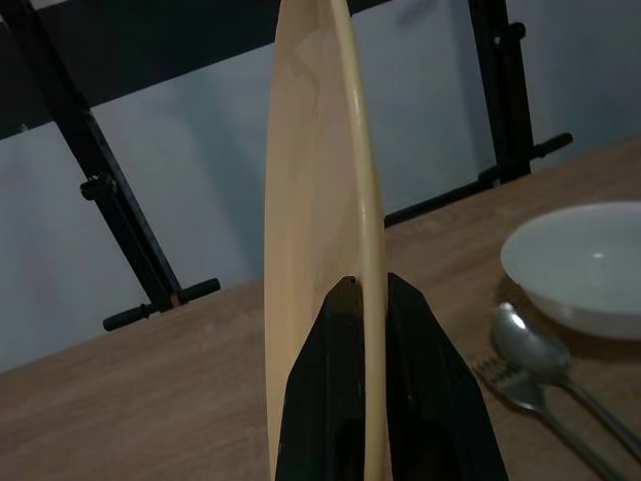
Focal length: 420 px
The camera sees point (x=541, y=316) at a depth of 32 centimeters.
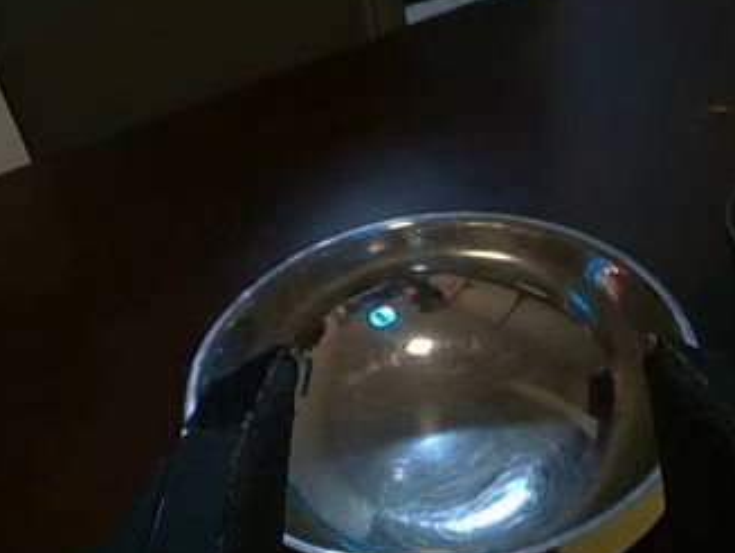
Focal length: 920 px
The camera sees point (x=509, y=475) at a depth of 31 centimeters.
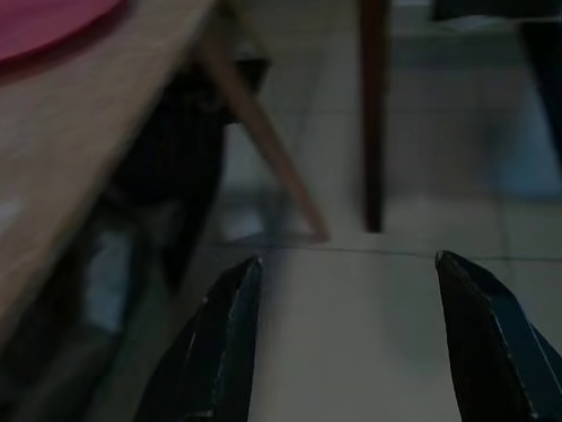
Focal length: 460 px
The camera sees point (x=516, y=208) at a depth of 99 centimeters.
